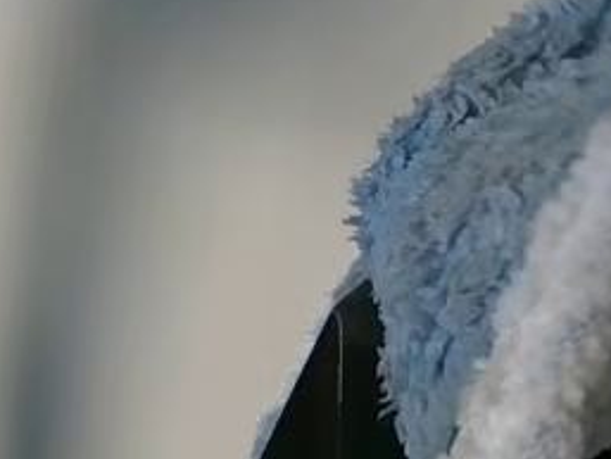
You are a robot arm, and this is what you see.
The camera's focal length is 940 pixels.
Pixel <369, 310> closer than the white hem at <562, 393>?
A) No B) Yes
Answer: A
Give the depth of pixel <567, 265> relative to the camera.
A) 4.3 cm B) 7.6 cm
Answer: B
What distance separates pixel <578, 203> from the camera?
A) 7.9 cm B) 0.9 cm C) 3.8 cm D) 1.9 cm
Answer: A
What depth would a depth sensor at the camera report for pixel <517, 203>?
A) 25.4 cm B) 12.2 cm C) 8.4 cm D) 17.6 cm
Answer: C
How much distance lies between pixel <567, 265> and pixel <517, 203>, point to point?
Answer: 1.0 cm
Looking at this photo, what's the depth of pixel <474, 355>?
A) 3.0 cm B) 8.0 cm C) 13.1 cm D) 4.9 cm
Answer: B
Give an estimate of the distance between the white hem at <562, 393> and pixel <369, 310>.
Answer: 3.2 cm
